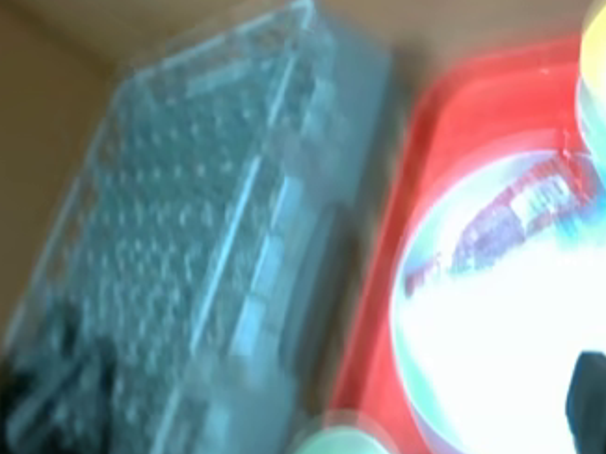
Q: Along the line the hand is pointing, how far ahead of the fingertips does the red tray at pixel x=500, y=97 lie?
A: 14.9 in
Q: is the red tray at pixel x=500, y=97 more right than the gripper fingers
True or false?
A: True
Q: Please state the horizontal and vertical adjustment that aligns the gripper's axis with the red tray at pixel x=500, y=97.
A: 6.8 in to the right, 3.4 in down
